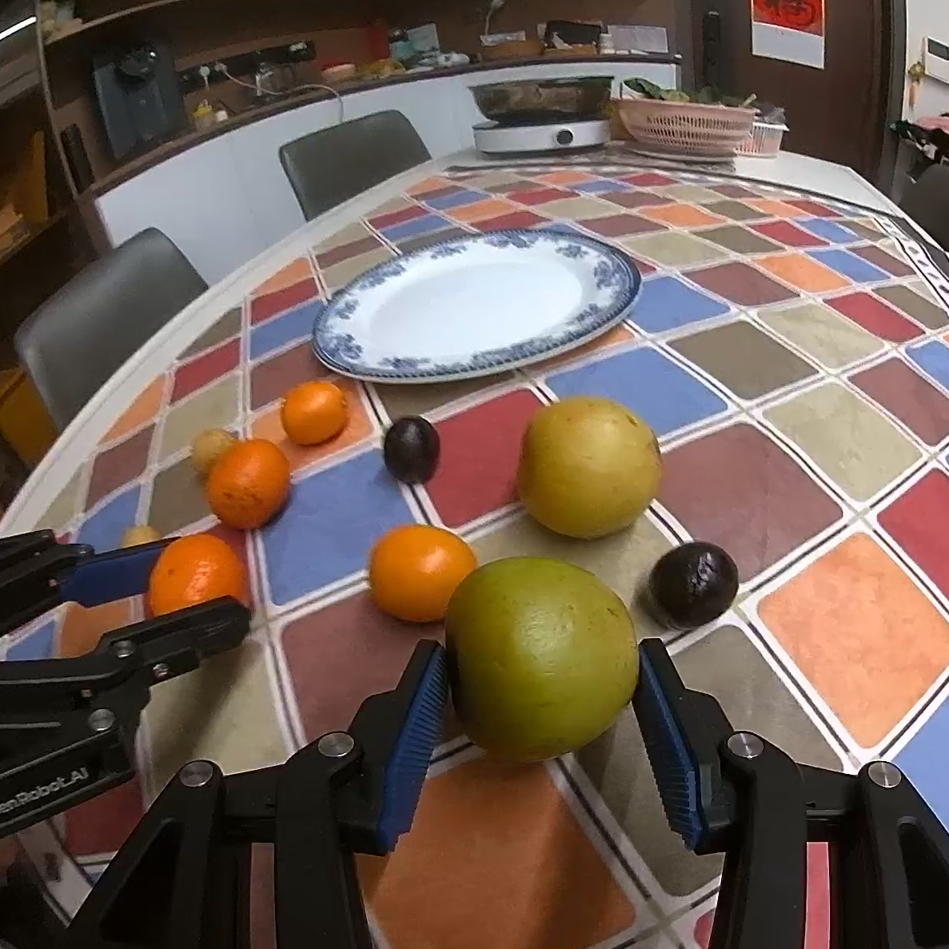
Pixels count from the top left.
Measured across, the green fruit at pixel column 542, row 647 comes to 4.0 cm.
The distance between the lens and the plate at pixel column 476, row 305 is 30.0 cm.
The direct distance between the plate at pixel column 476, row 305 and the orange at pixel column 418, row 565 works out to 21.6 cm.
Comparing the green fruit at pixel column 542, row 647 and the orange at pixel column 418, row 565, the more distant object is the orange.
